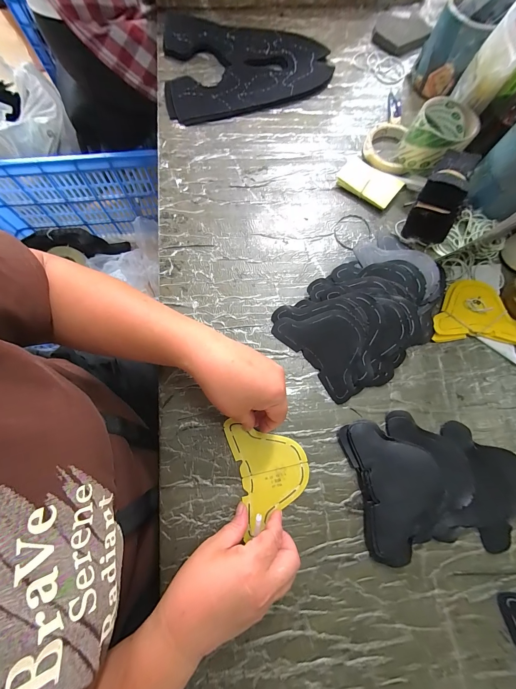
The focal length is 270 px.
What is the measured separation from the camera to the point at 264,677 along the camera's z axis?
272 mm

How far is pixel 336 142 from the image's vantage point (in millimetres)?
471

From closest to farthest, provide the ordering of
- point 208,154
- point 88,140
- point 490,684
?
point 490,684, point 208,154, point 88,140

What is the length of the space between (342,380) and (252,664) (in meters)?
0.307

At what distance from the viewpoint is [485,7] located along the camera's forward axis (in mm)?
442

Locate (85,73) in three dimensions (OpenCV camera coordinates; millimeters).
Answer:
(-418, -657, 660)

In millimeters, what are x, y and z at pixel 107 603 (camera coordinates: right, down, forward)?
(-113, 196, 206)

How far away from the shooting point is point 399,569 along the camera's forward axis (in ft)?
0.997

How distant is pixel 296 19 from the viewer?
1.778 feet

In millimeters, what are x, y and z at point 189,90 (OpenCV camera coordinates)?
(-117, -436, 468)

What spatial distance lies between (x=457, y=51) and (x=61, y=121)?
1.264 m

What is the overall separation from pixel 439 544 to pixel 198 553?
274mm

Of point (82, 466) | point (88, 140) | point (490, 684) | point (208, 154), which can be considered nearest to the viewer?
point (82, 466)

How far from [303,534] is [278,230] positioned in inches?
15.94

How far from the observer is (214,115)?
18.18 inches

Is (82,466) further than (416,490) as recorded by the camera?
No

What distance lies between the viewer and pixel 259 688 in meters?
0.270

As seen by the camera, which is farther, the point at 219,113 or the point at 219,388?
the point at 219,113

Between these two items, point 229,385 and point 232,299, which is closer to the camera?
point 229,385

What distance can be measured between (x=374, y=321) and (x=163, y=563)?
36.6 cm

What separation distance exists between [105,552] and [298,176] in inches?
20.76

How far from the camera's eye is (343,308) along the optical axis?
354 millimetres

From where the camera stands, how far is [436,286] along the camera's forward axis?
363mm
